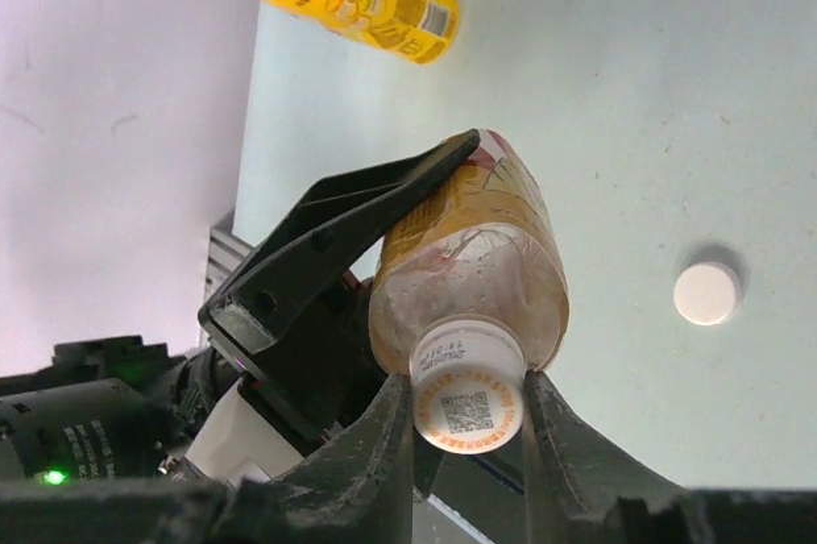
Prompt: If you moved straight from the lens to each object at the same pace, which trip, to the white bottle cap at pixel (467,358) or the small white cap at pixel (708,286), would be quicker?
Response: the white bottle cap

Prompt: With x increasing rightward in the image, would sorting the list [the small white cap at pixel (708,286), the white bottle cap at pixel (467,358)] by ascending x leave it unchanged?
Response: no

Prompt: Relative to the small white cap at pixel (708,286), does the white bottle cap at pixel (467,358) belong to the foreground or the background of the shot?
Response: the foreground

Prompt: If x runs from the photo's left edge rightward, is the small white cap at pixel (708,286)'s x minus the white bottle cap at pixel (467,358)'s x positive?
Response: yes

